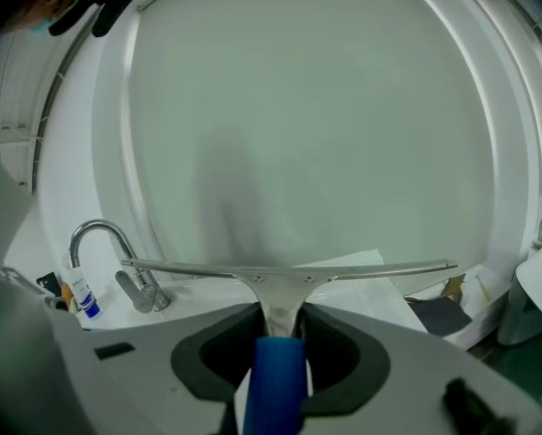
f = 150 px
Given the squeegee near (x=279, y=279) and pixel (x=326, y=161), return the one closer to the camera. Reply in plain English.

For the squeegee near (x=279, y=279) versus pixel (x=326, y=161), closer to the camera is the squeegee near (x=279, y=279).

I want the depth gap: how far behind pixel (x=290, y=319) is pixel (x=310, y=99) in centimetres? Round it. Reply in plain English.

Depth-wise, pixel (x=310, y=99) exceeds pixel (x=290, y=319) by 29 cm.

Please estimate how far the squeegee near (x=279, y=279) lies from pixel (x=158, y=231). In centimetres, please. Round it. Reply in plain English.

The vector from the squeegee near (x=279, y=279) to pixel (x=158, y=231) has a length of 68 cm.

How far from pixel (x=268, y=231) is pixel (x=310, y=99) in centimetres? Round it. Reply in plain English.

In the real scene, pixel (x=310, y=99) and pixel (x=268, y=231) are separated by 42 cm, point to point.

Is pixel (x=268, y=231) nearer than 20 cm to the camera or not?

No

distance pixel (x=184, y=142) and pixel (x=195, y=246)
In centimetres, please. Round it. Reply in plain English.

distance from pixel (x=184, y=142) to pixel (x=195, y=246) is roughly 38 cm

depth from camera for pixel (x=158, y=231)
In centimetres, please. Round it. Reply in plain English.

From the viewpoint of this photo, pixel (x=158, y=231) is 58 cm away.

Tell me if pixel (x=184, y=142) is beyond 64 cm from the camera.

No

